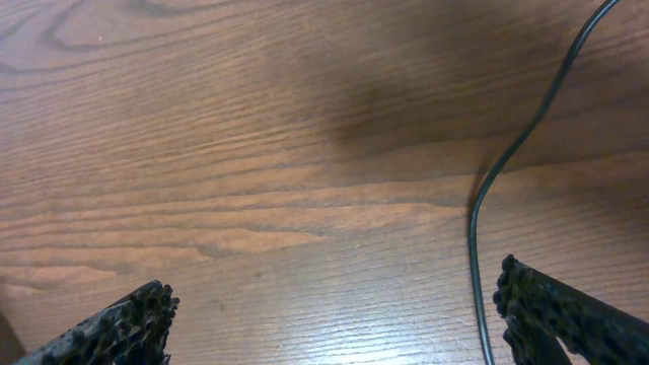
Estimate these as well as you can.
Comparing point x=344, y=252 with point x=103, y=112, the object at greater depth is point x=103, y=112.
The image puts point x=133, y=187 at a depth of 28.0 cm.
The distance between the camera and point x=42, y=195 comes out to 30.4 cm.
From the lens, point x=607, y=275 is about 18.9 cm away.
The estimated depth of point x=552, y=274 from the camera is 19.6 cm.
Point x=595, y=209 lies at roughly 19.6 cm from the camera.
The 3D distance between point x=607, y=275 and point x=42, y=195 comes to 44.4 cm.
